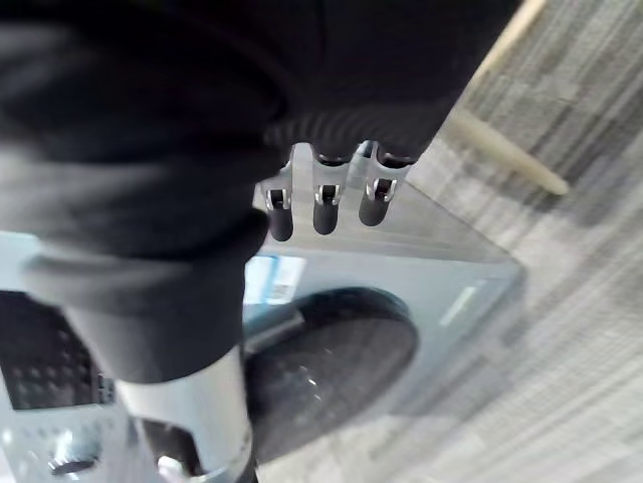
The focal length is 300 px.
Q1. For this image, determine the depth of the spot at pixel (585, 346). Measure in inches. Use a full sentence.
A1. The camera sees the spot at pixel (585, 346) at a depth of 20.7 inches.

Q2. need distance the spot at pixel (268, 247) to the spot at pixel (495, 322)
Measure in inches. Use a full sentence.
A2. Taking depth into account, the spot at pixel (268, 247) and the spot at pixel (495, 322) are 22.6 inches apart.

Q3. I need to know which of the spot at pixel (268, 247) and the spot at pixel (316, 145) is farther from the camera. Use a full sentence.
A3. Of the spot at pixel (268, 247) and the spot at pixel (316, 145), the camera is farther from the spot at pixel (268, 247).

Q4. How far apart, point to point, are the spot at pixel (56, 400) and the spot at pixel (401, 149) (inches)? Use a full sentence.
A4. In the real scene, the spot at pixel (56, 400) and the spot at pixel (401, 149) are separated by 16.0 inches, point to point.

